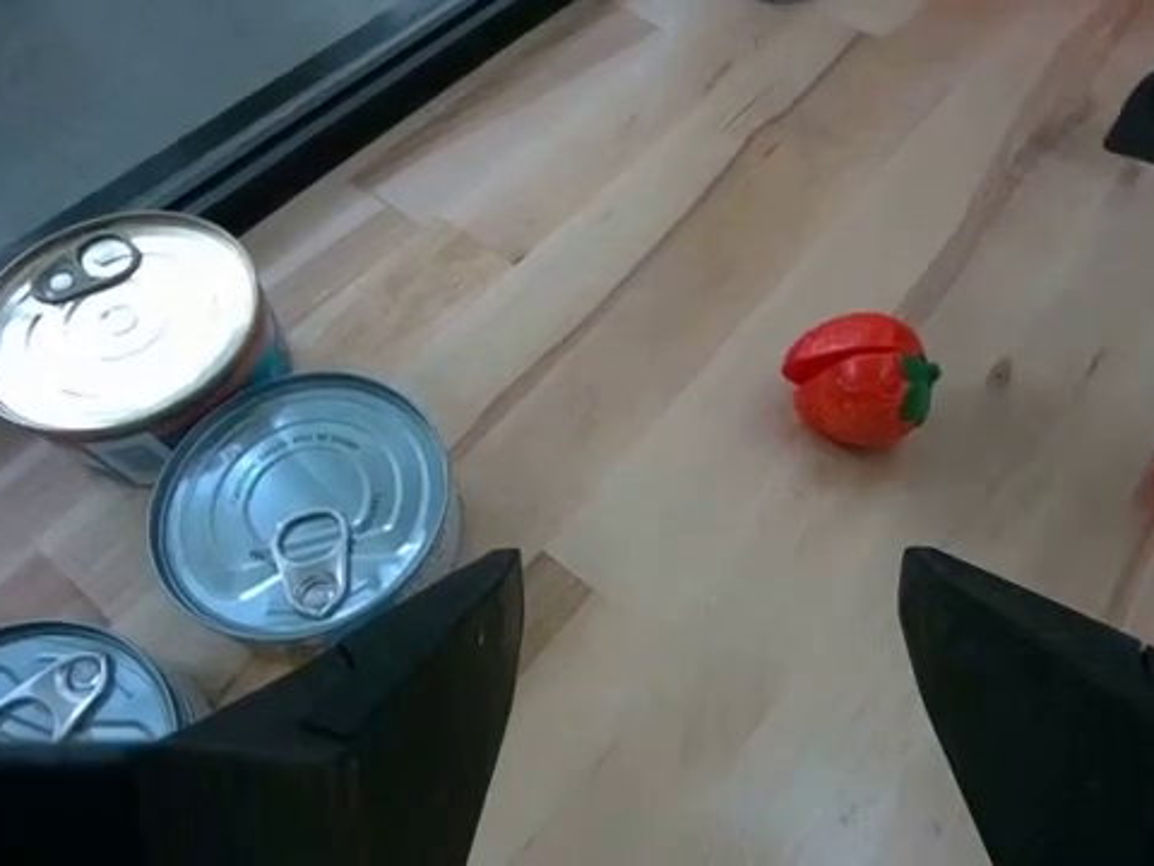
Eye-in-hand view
A grasp on the small red tomato-like fruit at (x=861, y=371) requires a jaw opening of about 45 mm.
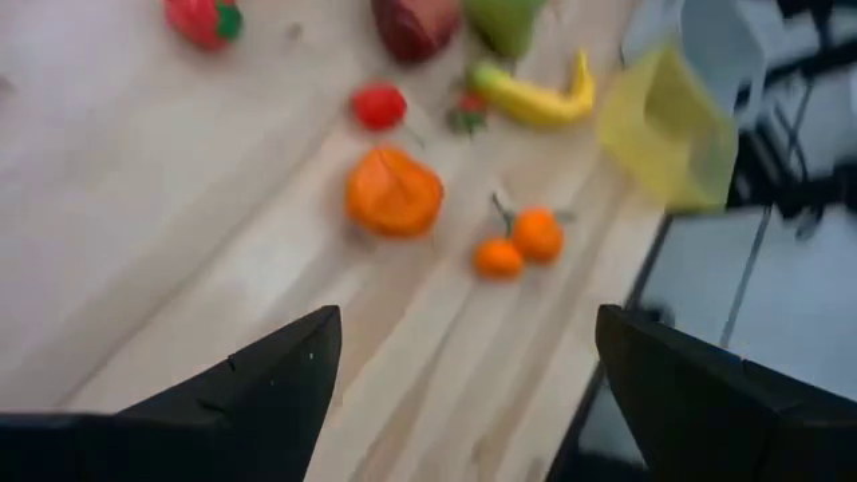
A grasp on the red fruit at (x=379, y=105) requires a jaw opening of about 39 mm.
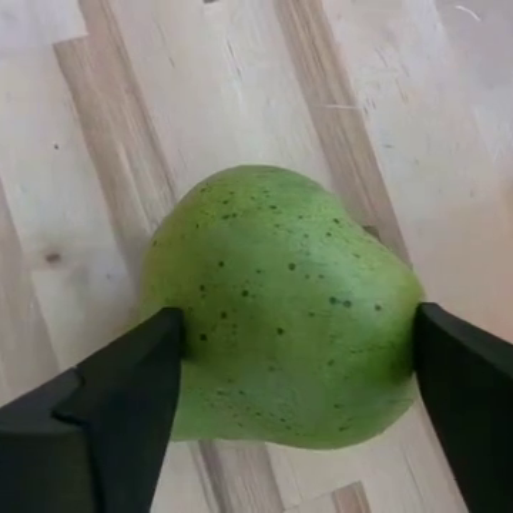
A grasp on the green pear at (x=295, y=292) requires a jaw opening of about 64 mm.
